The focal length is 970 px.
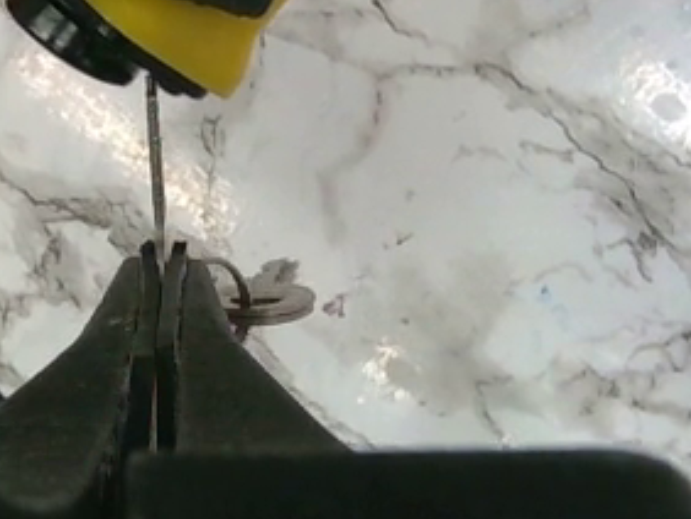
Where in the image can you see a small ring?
(265, 299)

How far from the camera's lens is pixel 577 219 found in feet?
0.993

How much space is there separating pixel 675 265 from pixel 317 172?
11.0 centimetres

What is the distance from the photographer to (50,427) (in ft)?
0.271

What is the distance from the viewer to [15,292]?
1.096 ft

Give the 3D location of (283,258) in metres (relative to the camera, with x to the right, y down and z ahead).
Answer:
(-0.021, -0.001, 0.318)

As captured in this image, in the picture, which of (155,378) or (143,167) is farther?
(143,167)

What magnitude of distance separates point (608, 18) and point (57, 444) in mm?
251

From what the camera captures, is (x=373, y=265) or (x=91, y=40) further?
(x=373, y=265)

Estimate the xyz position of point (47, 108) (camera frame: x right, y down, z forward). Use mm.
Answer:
(-103, -52, 322)

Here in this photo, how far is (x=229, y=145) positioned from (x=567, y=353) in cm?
12.4

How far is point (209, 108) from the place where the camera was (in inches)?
12.34

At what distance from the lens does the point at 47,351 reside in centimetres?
33.6

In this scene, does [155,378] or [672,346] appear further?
[672,346]

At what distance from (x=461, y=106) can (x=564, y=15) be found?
40mm

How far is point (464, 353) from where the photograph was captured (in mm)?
314

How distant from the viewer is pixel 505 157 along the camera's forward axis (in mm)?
303

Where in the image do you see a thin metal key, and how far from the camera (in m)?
(155, 170), 0.315 m

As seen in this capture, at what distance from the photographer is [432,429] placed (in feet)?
1.050
